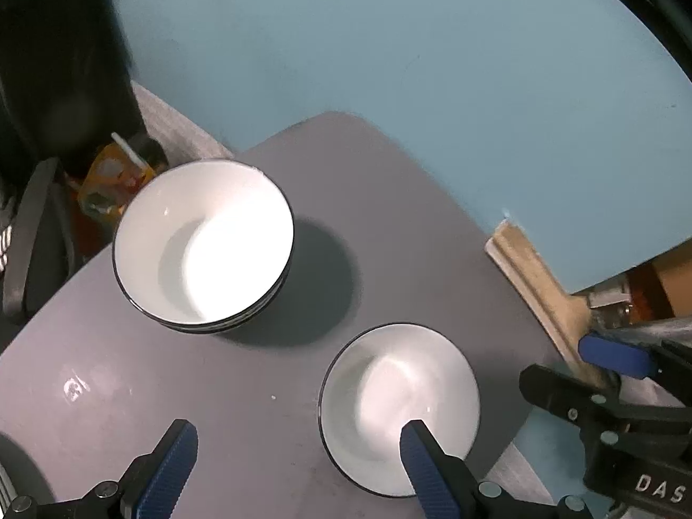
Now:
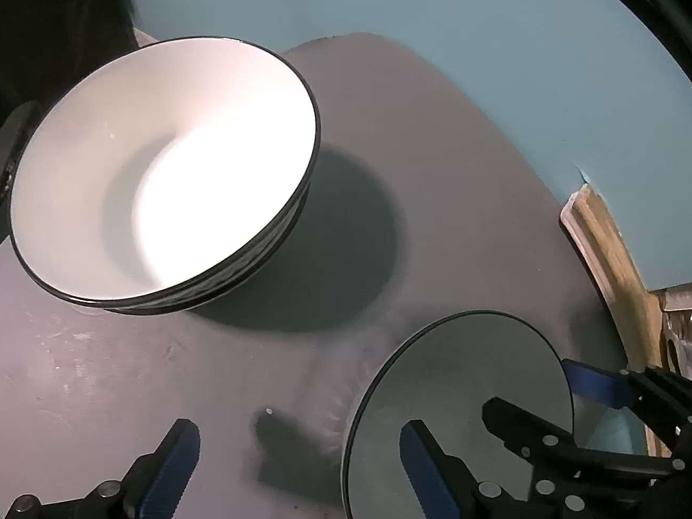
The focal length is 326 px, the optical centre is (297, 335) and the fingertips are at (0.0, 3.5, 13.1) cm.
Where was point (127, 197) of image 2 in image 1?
[177, 258]
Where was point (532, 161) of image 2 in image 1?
[465, 207]
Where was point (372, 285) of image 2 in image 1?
[336, 314]
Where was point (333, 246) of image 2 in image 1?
[309, 290]
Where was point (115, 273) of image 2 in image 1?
[174, 311]
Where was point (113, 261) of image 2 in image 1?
[170, 301]
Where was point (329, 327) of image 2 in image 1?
[308, 342]
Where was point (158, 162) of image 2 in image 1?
[197, 235]
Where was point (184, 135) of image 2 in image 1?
[210, 218]
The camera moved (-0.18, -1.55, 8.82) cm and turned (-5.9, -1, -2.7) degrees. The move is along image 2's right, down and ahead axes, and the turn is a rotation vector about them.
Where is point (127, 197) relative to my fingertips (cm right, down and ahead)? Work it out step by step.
Same point in image 1: (177, 258)
Lens distortion: too large to triangulate
Depth: about 13.3 cm
Right of the camera: about -8.3 cm
Down from the camera: about -6.8 cm
Offset = (right, down, depth) - fingertips = (-8.3, -6.8, 13.3) - (0.0, 3.5, 13.1) = (-8.3, -10.3, 0.2) cm
Would the fingertips close on that exact spot? no
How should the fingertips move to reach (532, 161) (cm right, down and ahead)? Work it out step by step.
Same point in image 1: (465, 207)
Lens distortion: too large to triangulate
Depth: about 18.0 cm
Right of the camera: about 18.7 cm
Down from the camera: about -13.9 cm
Offset = (right, down, depth) - fingertips = (18.7, -13.9, 18.0) - (0.0, 3.5, 13.1) = (18.7, -17.4, 4.9) cm
Would the fingertips close on that exact spot? no
